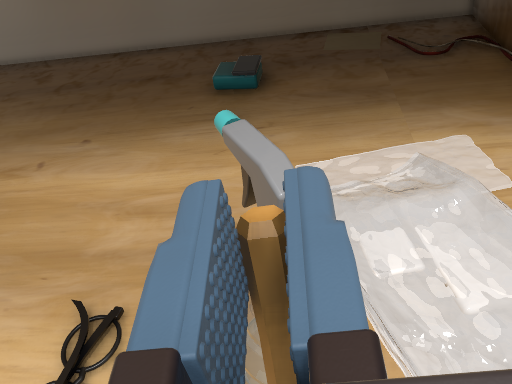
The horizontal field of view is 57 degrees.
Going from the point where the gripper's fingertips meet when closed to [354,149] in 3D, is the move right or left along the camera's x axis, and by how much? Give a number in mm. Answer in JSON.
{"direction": "right", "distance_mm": 125}

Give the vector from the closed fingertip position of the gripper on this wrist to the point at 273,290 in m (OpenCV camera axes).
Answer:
(0.002, 0.017, -0.002)

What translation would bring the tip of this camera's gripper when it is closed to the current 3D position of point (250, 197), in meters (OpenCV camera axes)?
(-0.006, -0.006, 0.188)

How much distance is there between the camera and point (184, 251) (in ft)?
0.33

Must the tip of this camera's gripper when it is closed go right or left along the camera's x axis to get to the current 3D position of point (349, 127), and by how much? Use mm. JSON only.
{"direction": "right", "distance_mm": 127}

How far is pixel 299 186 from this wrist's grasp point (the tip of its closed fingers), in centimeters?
2.5

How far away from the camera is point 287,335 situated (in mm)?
134

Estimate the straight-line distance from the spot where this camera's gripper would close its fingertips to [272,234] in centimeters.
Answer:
0.8

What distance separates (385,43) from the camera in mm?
844

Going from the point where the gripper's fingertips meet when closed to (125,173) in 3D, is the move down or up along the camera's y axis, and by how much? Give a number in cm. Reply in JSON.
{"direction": "up", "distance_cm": 3.5}

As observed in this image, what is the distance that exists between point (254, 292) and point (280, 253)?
0.02 metres

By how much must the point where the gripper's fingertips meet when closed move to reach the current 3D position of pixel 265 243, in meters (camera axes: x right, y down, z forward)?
(0.000, 0.004, -0.007)

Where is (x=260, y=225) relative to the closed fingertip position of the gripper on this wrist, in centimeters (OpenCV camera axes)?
(-0.1, -0.1, -0.7)

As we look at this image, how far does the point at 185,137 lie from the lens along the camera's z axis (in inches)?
26.82

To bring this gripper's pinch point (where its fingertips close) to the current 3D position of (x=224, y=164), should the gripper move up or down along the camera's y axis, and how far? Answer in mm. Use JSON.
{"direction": "up", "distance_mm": 46}

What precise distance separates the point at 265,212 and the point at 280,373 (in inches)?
1.94

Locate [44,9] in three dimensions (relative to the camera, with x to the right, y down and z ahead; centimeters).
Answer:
(-41.2, -35.6, 91.6)

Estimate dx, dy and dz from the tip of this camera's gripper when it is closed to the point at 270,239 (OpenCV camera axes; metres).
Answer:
(0.001, 0.003, -0.008)

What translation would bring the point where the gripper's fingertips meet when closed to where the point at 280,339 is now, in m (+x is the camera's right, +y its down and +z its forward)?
(0.005, 0.032, 0.004)
